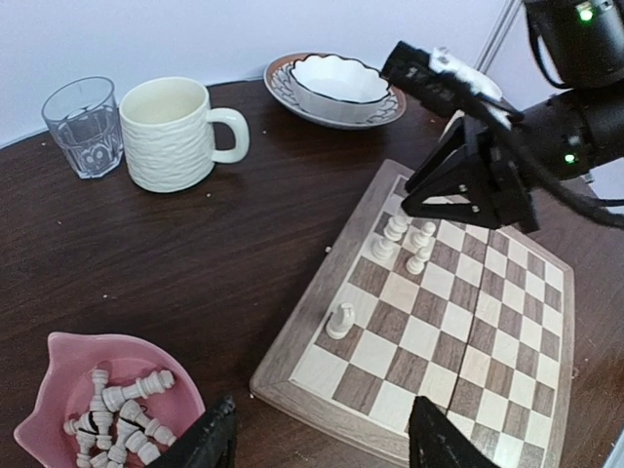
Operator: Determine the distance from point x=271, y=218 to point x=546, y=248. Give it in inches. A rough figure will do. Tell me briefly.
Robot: Measured point to point, point x=271, y=218 and point x=546, y=248 are 15 inches apart.
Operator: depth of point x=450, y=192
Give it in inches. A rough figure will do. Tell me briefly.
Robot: From the viewpoint of this photo, point x=450, y=192 is 9 inches away.
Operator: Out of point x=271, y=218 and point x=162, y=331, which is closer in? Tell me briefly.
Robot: For point x=271, y=218 versus point x=162, y=331, closer to the camera is point x=162, y=331.
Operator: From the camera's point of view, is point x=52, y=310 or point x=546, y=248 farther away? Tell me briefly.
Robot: Between point x=546, y=248 and point x=52, y=310, the object deeper in the scene is point x=546, y=248.
